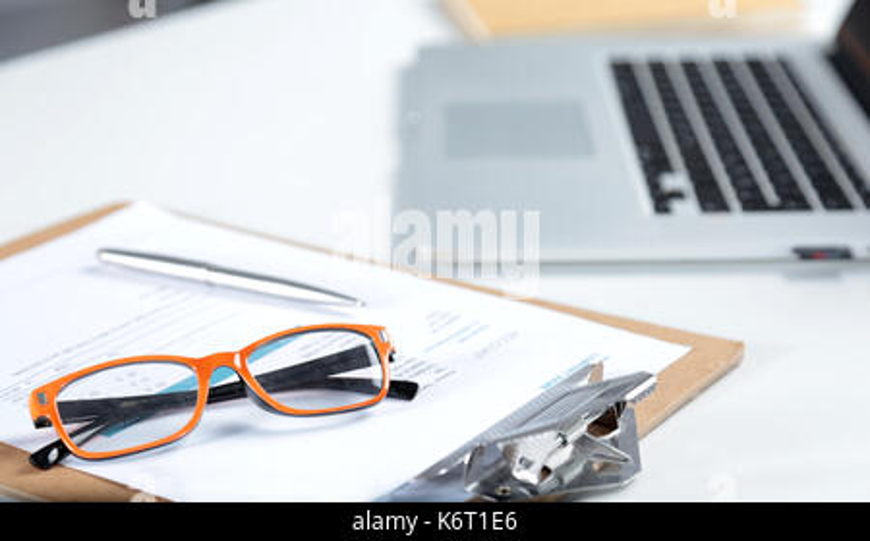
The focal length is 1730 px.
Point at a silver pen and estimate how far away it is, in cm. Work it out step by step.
Position in the image: (223, 277)
Opposite edges: (97, 252), (362, 304)
Size in the image = √((362 − 97)² + (304 − 252)²) = 270 px
Physical size ≈ 11.7 cm
Depth = focal length × physical size / size in the image = 1730 × 11.7 / 270 = 75.0 cm
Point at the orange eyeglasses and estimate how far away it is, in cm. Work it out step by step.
Position in the image: (209, 379)
Opposite edges: (35, 422), (391, 356)
Size in the image = √((391 − 35)² + (422 − 356)²) = 362 px
Physical size ≈ 13.5 cm
Depth = focal length × physical size / size in the image = 1730 × 13.5 / 362 = 64.5 cm
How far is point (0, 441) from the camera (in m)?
0.63
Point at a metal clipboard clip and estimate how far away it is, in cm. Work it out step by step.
Position in the image: (546, 447)
Opposite edges: (385, 499), (654, 387)
Size in the image = √((654 − 385)² + (499 − 387)²) = 291 px
Physical size ≈ 10.1 cm
Depth = focal length × physical size / size in the image = 1730 × 10.1 / 291 = 60.0 cm
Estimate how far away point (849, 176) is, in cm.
84.5
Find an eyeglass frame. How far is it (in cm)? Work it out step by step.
Position in the image: (203, 389)
Opposite edges: (33, 424), (393, 358)
Size in the image = √((393 − 33)² + (424 − 358)²) = 366 px
Physical size ≈ 13.2 cm
Depth = focal length × physical size / size in the image = 1730 × 13.2 / 366 = 62.4 cm
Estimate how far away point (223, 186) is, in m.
0.89
